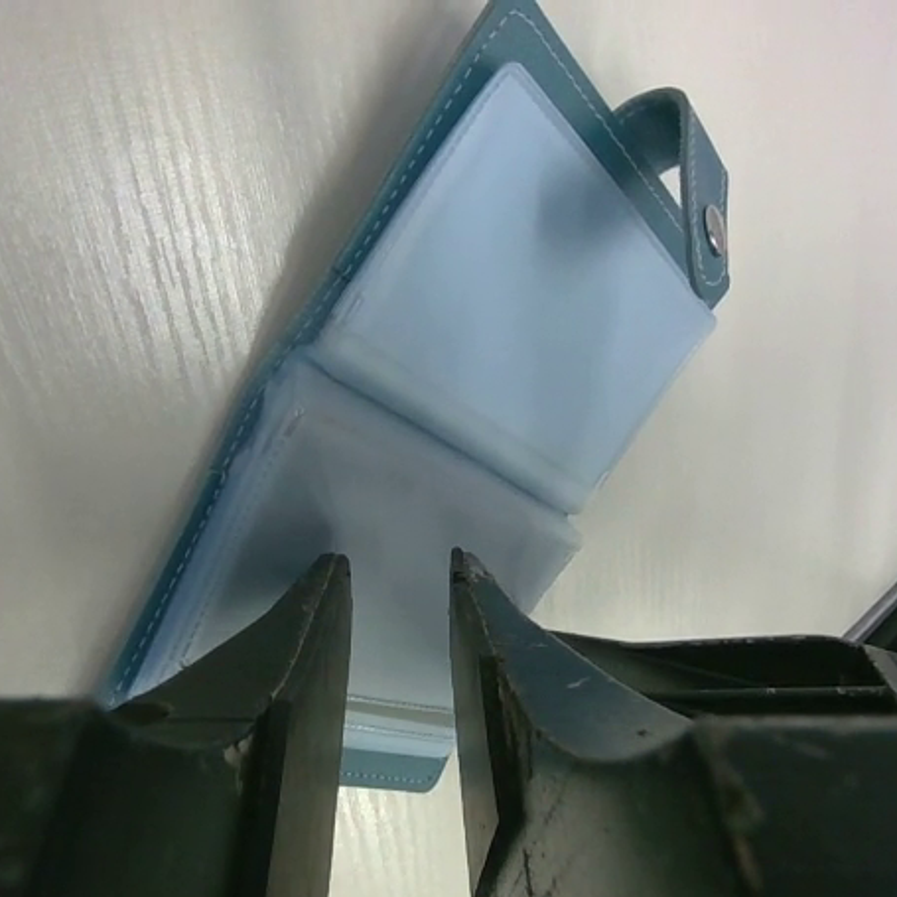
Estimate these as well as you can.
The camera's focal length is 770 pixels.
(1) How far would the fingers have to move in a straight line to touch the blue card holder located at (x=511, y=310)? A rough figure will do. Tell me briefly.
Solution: 6 centimetres from the fingertips.
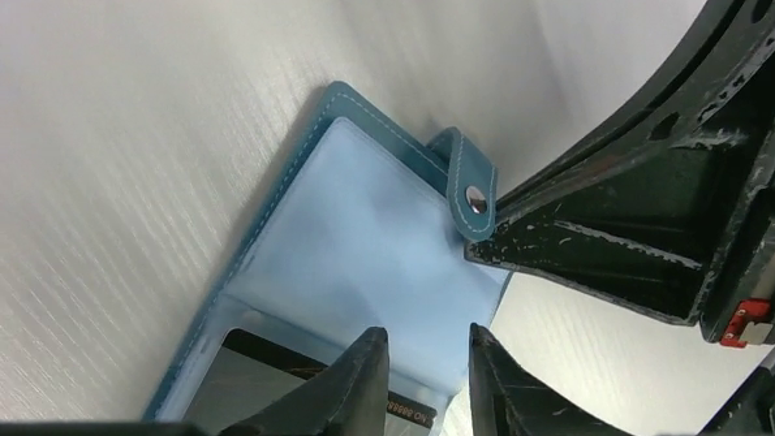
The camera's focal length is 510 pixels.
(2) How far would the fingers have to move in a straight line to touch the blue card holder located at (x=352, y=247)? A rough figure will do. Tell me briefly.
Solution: 4 centimetres from the fingertips.
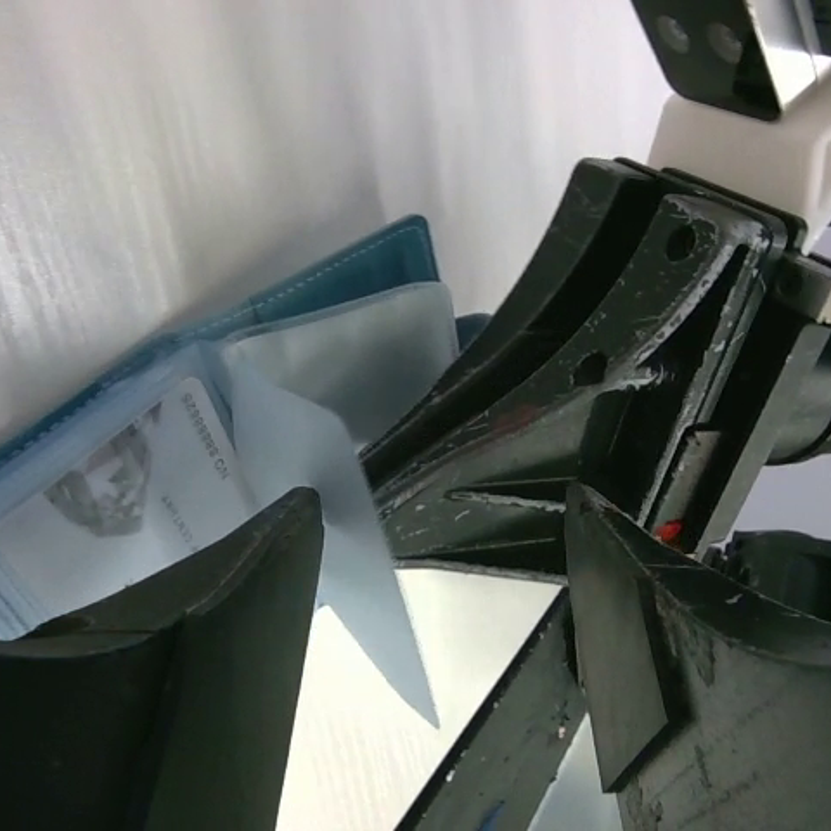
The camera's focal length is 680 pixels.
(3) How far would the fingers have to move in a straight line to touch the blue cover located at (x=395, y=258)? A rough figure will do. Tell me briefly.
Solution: 9 centimetres from the fingertips.
